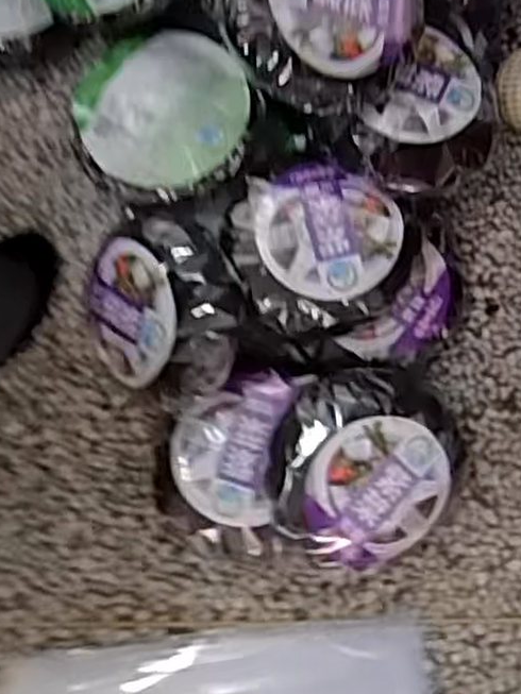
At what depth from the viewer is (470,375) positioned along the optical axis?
736 mm

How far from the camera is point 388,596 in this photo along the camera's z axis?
727 mm

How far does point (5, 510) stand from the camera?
76.4 cm

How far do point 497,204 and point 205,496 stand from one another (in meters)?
0.371

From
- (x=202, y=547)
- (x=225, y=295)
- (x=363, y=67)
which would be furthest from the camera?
(x=202, y=547)

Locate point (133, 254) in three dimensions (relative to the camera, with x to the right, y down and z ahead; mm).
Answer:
(-103, -78, 675)

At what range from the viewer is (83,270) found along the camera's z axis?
77.4 cm

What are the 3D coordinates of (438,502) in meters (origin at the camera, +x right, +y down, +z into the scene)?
(0.146, 0.121, 0.683)

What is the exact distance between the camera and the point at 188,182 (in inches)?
26.28

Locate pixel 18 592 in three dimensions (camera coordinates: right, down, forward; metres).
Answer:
(-0.201, 0.200, 0.756)

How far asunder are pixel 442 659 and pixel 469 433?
0.181m

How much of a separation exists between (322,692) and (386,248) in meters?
0.364

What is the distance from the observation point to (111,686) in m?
0.734

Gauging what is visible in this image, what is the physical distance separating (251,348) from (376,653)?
270mm

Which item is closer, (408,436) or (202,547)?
(408,436)

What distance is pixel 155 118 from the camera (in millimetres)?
678

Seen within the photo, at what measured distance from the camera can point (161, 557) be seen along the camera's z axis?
745mm

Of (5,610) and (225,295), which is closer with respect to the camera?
(225,295)

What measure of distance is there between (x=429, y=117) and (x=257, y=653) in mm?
464

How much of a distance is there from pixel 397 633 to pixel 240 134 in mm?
436

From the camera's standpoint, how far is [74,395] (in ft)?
2.517

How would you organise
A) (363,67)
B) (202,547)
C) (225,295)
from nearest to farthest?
(363,67) < (225,295) < (202,547)

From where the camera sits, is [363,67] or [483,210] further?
[483,210]
